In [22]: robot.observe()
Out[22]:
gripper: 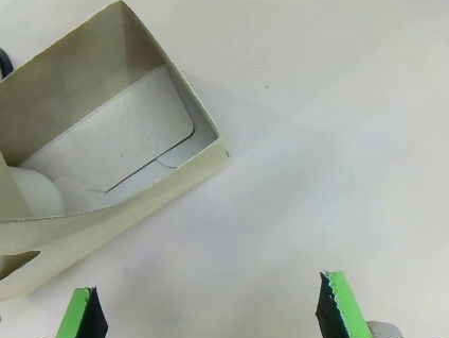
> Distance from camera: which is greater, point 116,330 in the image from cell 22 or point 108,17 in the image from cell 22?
point 116,330 in the image from cell 22
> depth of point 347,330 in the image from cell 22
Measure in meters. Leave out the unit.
0.104
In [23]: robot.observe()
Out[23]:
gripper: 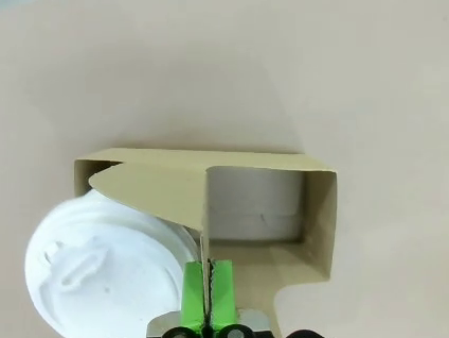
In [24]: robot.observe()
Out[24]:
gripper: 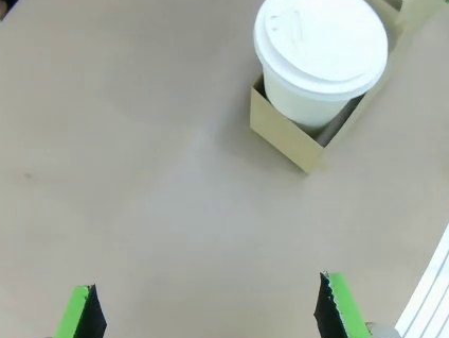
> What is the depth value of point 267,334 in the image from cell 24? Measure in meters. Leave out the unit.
0.373
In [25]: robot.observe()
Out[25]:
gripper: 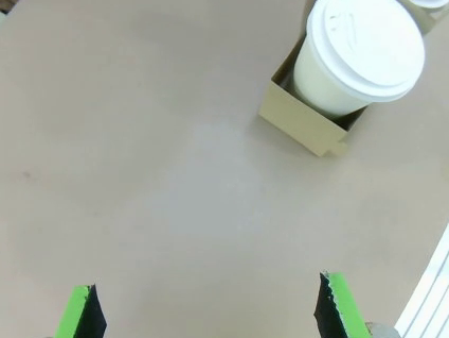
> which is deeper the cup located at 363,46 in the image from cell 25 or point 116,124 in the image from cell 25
point 116,124 in the image from cell 25
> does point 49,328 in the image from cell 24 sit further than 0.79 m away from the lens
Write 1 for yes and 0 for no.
0
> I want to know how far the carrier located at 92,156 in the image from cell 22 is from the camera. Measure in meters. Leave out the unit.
0.252
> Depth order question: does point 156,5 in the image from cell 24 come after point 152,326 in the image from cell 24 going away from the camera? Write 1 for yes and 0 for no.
1
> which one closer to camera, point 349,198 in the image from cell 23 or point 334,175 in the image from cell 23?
point 334,175 in the image from cell 23
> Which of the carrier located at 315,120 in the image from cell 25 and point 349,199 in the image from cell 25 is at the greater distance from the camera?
point 349,199 in the image from cell 25
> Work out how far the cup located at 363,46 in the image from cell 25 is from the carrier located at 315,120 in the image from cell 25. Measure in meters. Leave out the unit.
0.118
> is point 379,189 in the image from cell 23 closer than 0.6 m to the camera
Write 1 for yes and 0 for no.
1
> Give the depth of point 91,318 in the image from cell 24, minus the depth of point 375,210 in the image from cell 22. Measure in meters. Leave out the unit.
-0.113
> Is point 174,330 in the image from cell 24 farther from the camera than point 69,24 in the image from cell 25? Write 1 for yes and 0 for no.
0
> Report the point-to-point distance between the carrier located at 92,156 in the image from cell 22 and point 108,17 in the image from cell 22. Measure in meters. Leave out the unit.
0.107
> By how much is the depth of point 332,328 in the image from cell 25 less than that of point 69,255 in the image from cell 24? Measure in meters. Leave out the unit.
0.262
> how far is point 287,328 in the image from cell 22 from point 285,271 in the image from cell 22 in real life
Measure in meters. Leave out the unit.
0.038
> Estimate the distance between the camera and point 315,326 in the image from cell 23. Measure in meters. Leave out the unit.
0.370
